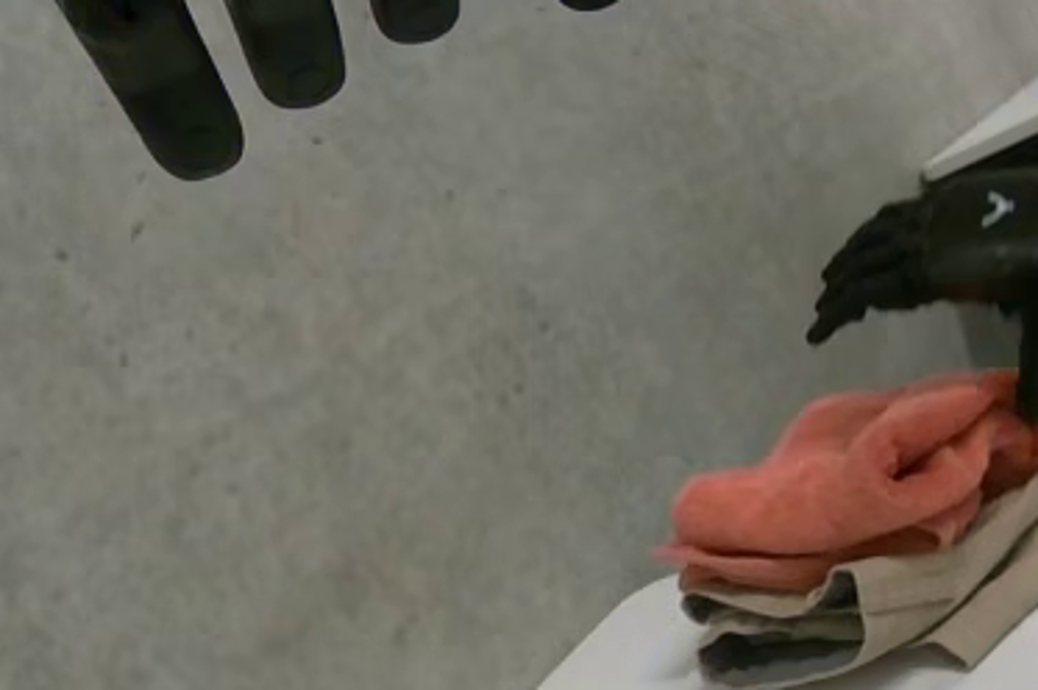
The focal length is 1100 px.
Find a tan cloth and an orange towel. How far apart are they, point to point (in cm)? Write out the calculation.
Tan cloth: pixel (958, 599), depth ≈ 57.9 cm
Orange towel: pixel (877, 474), depth ≈ 56.0 cm
Offset in the image plane ≈ 8.3 cm
Depth offset = 57.9 - 56.0 = 1.9 cm
Distance = √(offset in the image plane² + depth offset²) = √(8.3² + 1.9²) = 8.5 cm
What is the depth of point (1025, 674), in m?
0.537
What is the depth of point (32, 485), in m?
0.643
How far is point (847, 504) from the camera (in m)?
0.576
